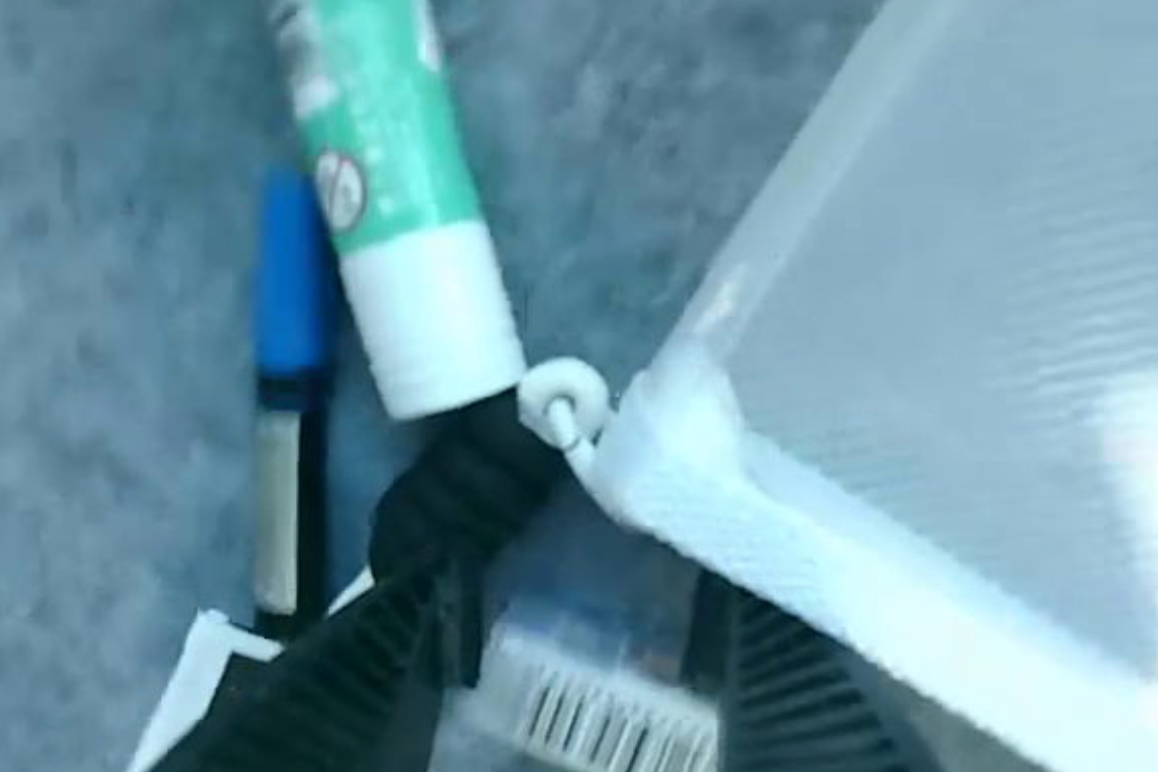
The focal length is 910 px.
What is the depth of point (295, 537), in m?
0.139
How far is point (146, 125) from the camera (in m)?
0.135
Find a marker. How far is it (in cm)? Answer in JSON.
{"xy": [295, 271], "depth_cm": 13.4}
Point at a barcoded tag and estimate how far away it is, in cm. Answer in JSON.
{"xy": [618, 728], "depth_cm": 11.9}
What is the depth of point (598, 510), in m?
0.134
